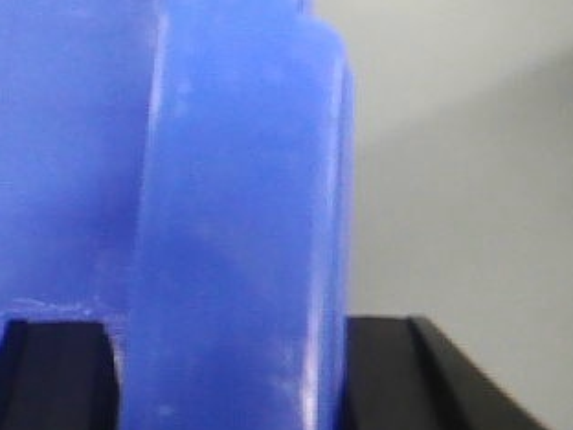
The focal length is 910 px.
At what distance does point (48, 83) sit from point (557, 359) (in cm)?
103.4

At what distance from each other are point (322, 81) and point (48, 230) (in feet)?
0.551

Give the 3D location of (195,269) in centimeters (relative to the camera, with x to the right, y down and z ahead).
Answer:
(-1.1, 0.7, 11.2)

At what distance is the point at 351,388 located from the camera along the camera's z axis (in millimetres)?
102

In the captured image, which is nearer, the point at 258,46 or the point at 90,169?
the point at 258,46

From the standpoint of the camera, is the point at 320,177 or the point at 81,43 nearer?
the point at 320,177

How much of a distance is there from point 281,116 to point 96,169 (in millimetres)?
166

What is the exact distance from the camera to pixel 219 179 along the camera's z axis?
11.4 centimetres

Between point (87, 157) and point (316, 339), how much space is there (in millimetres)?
183

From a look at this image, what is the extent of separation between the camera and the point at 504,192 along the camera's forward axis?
1271 mm

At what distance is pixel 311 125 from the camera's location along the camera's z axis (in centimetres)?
11.6

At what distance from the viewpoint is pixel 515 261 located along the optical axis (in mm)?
1228

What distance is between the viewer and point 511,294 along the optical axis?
120.5cm

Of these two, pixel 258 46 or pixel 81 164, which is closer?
pixel 258 46

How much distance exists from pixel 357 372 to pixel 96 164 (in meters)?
0.183

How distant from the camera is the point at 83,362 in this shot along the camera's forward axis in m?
0.102

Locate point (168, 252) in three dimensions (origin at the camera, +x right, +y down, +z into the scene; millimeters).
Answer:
(-15, 5, 112)

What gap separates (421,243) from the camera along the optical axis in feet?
4.218

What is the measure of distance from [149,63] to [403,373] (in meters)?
0.193

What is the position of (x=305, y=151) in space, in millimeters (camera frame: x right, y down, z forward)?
(2, -8, 115)

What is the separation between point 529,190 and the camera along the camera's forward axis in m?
1.277
